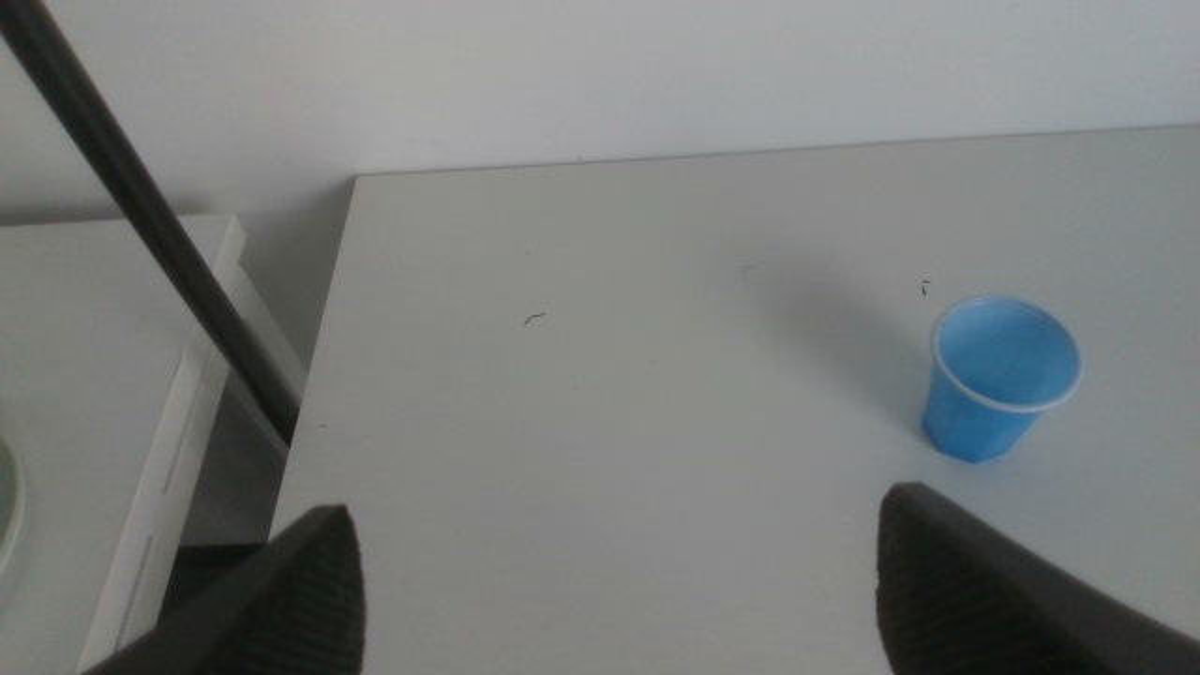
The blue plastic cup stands 2.9 in high.
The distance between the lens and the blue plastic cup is 18.5 in.
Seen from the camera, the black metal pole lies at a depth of 18.5 in.
